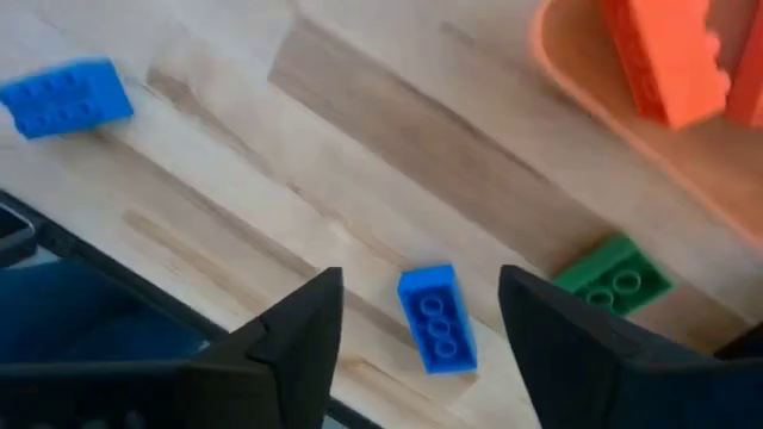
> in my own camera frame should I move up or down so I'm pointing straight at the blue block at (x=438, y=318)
down
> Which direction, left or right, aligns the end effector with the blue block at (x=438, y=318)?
right
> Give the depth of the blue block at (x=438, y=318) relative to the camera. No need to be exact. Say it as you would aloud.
twenty-three centimetres
